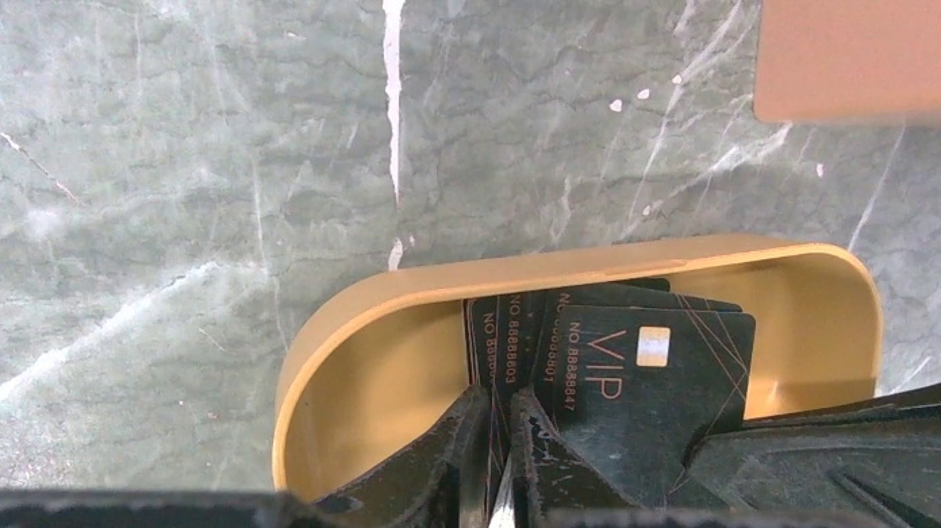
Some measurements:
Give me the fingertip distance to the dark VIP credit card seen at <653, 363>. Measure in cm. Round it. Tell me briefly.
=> approx 4 cm
